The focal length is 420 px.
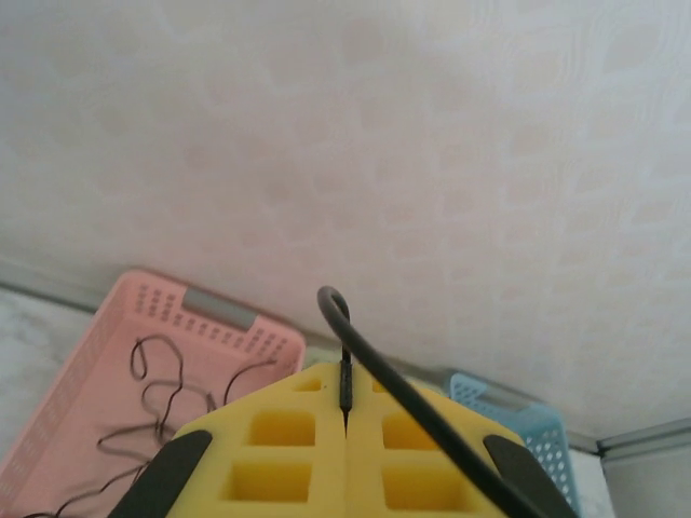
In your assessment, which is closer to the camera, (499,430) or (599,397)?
(499,430)

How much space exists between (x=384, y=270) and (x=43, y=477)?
14.32 inches

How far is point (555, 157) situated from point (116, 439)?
1.533 feet

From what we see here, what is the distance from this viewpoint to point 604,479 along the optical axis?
2.343ft

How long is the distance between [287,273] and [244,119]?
0.595ft

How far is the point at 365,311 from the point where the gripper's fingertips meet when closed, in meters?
0.385

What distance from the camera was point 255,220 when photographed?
37.3 cm

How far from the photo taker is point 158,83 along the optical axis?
0.276 m

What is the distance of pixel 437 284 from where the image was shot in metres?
0.422

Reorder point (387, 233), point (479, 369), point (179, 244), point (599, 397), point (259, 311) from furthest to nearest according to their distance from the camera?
point (599, 397) > point (479, 369) > point (259, 311) > point (179, 244) > point (387, 233)

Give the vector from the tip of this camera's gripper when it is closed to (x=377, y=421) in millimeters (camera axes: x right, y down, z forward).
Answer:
(4, -3, -27)

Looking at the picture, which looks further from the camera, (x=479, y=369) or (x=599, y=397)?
(x=599, y=397)

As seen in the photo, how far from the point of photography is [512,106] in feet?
0.858

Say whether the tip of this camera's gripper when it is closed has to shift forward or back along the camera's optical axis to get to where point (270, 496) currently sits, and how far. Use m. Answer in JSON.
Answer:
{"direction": "back", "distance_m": 0.035}

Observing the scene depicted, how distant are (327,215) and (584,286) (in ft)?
0.845

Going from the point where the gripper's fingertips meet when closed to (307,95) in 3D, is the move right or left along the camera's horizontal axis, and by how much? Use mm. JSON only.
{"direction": "left", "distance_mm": 25}

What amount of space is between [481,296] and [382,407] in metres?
0.385

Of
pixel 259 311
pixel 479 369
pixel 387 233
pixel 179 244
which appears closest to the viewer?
pixel 387 233

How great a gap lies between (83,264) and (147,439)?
7.86 inches

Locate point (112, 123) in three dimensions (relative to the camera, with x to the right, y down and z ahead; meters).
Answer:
(-0.169, -0.099, 0.306)

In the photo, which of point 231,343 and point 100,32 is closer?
point 100,32

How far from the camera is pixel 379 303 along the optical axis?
0.463 meters

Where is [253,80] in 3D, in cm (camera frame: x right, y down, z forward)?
(-5.8, -11.3, 26.7)

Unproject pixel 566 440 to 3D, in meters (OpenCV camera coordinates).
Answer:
(0.320, 0.262, 0.599)

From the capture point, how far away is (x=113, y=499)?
39.0cm

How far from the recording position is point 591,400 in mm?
636

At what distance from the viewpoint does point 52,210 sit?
392mm
